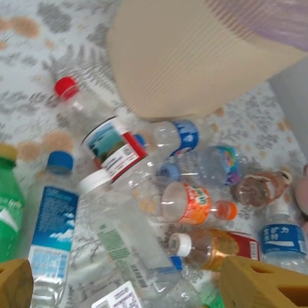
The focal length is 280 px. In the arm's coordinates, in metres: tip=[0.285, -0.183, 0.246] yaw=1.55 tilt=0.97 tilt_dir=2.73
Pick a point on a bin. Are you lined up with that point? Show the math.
Bin: pixel (194, 63)
Spot straight below the gripper: (18, 286)
Error right in the picture ≈ 0.152 m
Error up in the picture ≈ 0.249 m
Picture right, in the arm's axes = (cos(yaw), sin(yaw)) = (cos(1.55), sin(1.55)) = (0.021, 1.000)
Picture up, in the arm's axes = (-sin(yaw), cos(yaw)) = (-1.000, 0.021)
Move = error right × picture right + error up × picture up = 0.152 × (0.021, 1.000) + 0.249 × (-1.000, 0.021) = (-0.246, 0.157) m
New position = tip + move = (0.285, -0.183) + (-0.246, 0.157) = (0.039, -0.026) m
Length of the move = √((-0.246)² + 0.157²) = 0.292 m
Lined up (within 0.02 m)? 0.292 ≥ 0.02, so no
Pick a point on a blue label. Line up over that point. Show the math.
Blue label: pixel (51, 235)
Spot straight below the gripper: (18, 286)
Error right in the picture ≈ 0.016 m
Error up in the picture ≈ 0.044 m
Picture right, in the arm's axes = (cos(yaw), sin(yaw)) = (cos(1.55), sin(1.55)) = (0.021, 1.000)
Picture up, in the arm's axes = (-sin(yaw), cos(yaw)) = (-1.000, 0.021)
Move = error right × picture right + error up × picture up = 0.016 × (0.021, 1.000) + 0.044 × (-1.000, 0.021) = (-0.044, 0.017) m
New position = tip + move = (0.285, -0.183) + (-0.044, 0.017) = (0.241, -0.166) m
Length of the move = √((-0.044)² + 0.017²) = 0.047 m
Already lined up (within 0.02 m)? 0.047 ≥ 0.02, so no
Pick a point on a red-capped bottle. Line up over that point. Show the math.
Red-capped bottle: pixel (106, 140)
Spot straight below the gripper: (18, 286)
Error right in the picture ≈ 0.073 m
Error up in the picture ≈ 0.164 m
Picture right, in the arm's axes = (cos(yaw), sin(yaw)) = (cos(1.55), sin(1.55)) = (0.021, 1.000)
Picture up, in the arm's axes = (-sin(yaw), cos(yaw)) = (-1.000, 0.021)
Move = error right × picture right + error up × picture up = 0.073 × (0.021, 1.000) + 0.164 × (-1.000, 0.021) = (-0.162, 0.076) m
New position = tip + move = (0.285, -0.183) + (-0.162, 0.076) = (0.123, -0.107) m
Length of the move = √((-0.162)² + 0.076²) = 0.179 m
Already lined up (within 0.02 m)? 0.179 ≥ 0.02, so no
